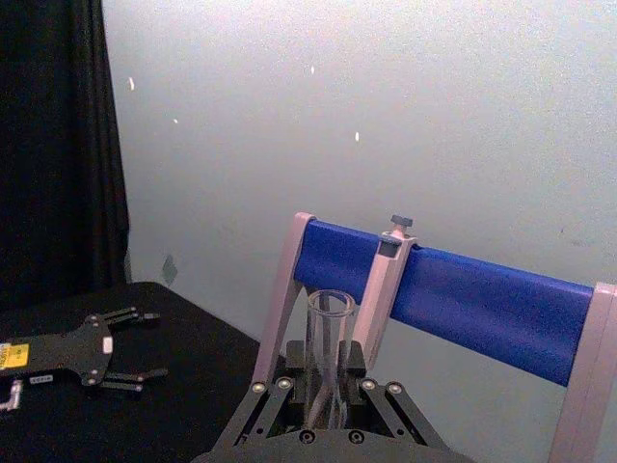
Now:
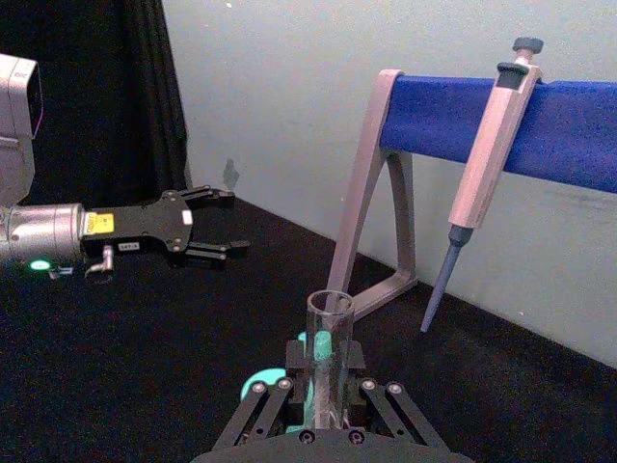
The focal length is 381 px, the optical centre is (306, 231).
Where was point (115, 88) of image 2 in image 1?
[58, 182]
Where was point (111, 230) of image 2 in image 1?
[24, 363]
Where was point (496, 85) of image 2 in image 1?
[378, 252]
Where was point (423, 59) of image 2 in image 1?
[339, 194]
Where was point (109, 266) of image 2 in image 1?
[15, 405]
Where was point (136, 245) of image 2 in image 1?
[49, 377]
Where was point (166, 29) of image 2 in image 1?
[116, 131]
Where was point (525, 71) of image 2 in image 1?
[399, 244]
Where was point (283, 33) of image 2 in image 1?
[223, 153]
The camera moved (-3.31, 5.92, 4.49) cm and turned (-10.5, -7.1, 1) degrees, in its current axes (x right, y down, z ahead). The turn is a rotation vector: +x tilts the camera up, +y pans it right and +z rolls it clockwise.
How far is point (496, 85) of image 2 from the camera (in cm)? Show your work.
Match in image 1: (378, 252)
Lens distortion: small
Without the rotation = (378, 252) rotated by (10.5, 7.1, -1) degrees = (429, 180)
Shift in y = 180 − 85 = 95 px
Pixels from centre = 180 − 231 = -51 px
Depth = (focal length × move down − pixels from centre × move ahead) / shift = (381 × 5.92 − (-51) × 4.49) / 95 = (2255.52 − (-228.99)) / 95 = 2484.51 / 95 = 26.2 cm
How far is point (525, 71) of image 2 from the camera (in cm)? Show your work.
Match in image 1: (399, 244)
Lens distortion: small
Without the rotation = (399, 244) rotated by (10.5, 7.1, -1) degrees = (452, 171)
Shift in y = 171 − 71 = 100 px
Pixels from centre = 171 − 231 = -60 px
Depth = (focal length × move down − pixels from centre × move ahead) / shift = (381 × 5.92 − (-60) × 4.49) / 100 = (2255.52 − (-269.4)) / 100 = 2524.92 / 100 = 25.2 cm
